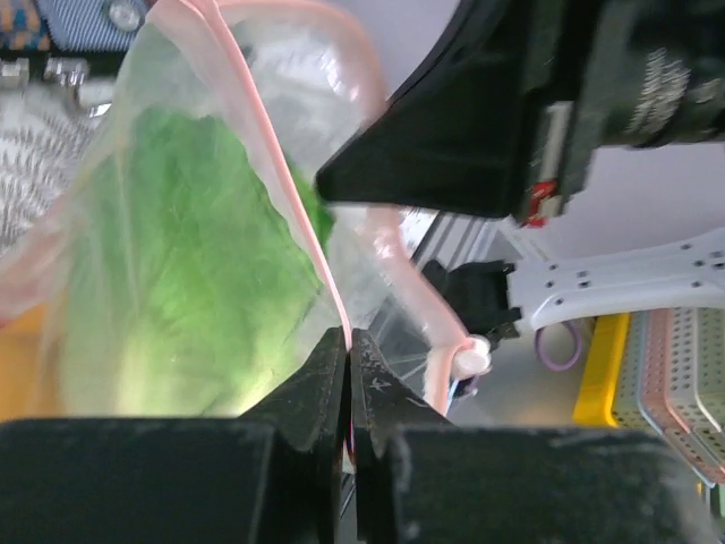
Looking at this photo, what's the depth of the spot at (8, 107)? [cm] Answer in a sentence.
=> The spot at (8, 107) lies at roughly 40.5cm from the camera.
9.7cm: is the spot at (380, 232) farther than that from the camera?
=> Yes.
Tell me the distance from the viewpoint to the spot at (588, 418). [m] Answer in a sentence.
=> Along the camera's viewing axis, the spot at (588, 418) is 0.698m out.
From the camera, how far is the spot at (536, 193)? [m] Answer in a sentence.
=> The distance from the camera to the spot at (536, 193) is 0.185m.
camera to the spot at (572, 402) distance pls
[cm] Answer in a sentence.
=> In this image, the depth of the spot at (572, 402) is roughly 73.2cm.
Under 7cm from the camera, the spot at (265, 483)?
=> Yes.
